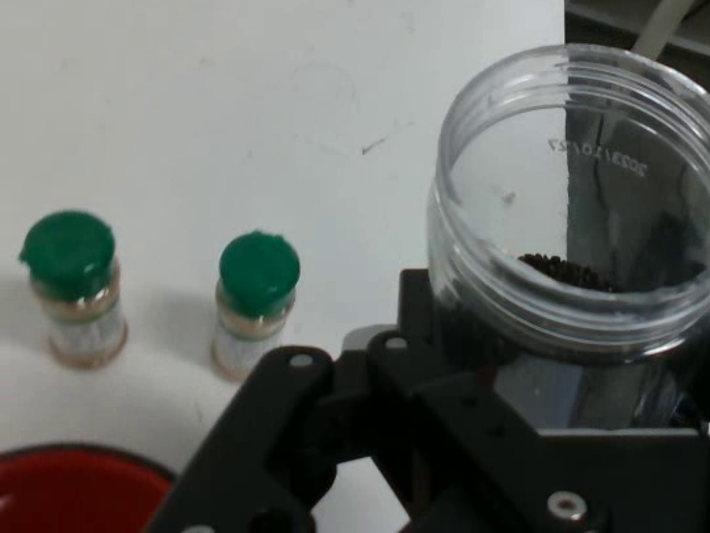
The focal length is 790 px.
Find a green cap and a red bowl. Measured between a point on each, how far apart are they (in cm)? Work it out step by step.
Green cap: pixel (257, 264), depth: about 35.7 cm
Red bowl: pixel (57, 487), depth: about 34.0 cm
Difference in the image plane: about 12.4 cm
Depth difference = 35.7 - 34.0 = 1.7 cm
Distance = sqrt(difference in the image plane^2 + depth difference^2) = sqrt(12.4^2 + 1.7^2) = 12.5 cm
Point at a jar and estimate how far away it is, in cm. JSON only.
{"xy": [68, 247], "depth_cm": 34.1}
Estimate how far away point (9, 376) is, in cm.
40.4
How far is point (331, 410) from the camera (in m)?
0.14
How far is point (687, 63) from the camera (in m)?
1.55
